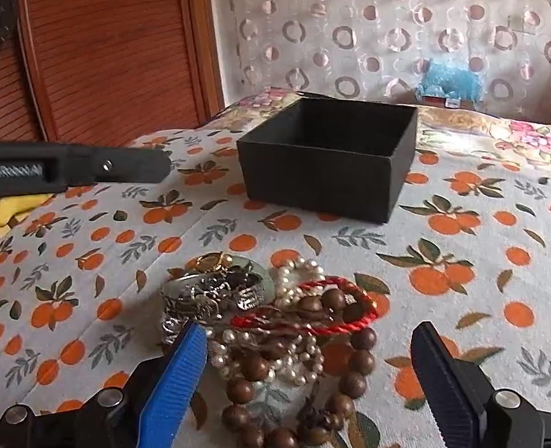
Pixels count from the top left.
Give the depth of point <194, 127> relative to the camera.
140 centimeters
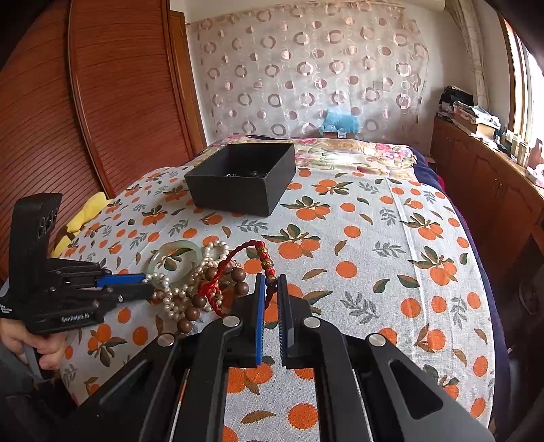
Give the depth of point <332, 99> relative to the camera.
165 centimeters
